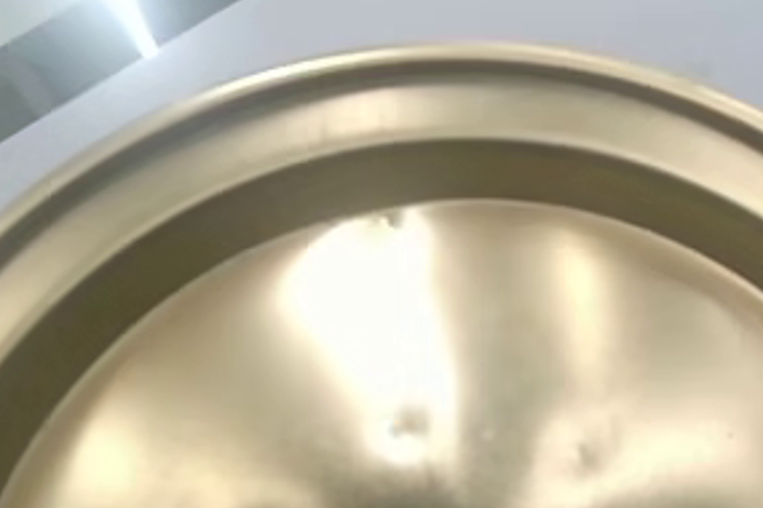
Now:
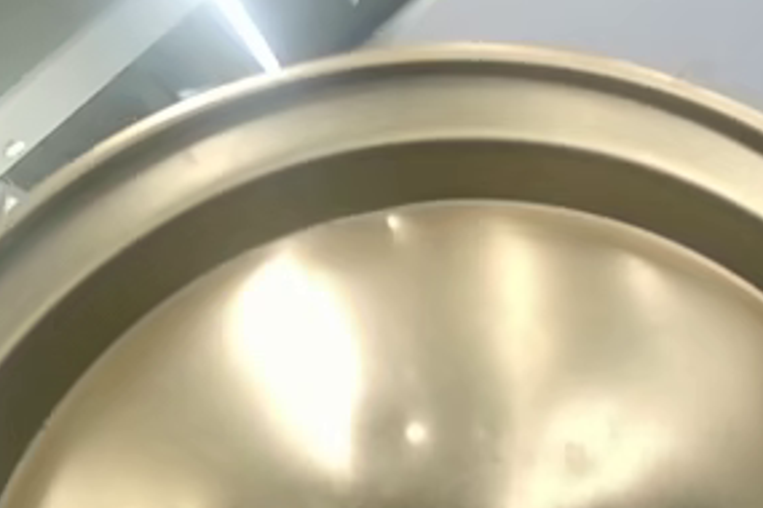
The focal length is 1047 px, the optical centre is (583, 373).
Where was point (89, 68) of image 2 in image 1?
out of view
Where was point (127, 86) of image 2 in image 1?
out of view
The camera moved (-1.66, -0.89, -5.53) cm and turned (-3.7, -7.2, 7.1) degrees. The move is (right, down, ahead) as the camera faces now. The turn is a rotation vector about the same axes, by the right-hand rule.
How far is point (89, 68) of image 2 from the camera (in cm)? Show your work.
Same point in image 1: out of view, so can't triangulate
Depth ~ 298.6 cm
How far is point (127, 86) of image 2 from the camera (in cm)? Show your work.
Same point in image 1: out of view, so can't triangulate
Depth ~ 322.3 cm
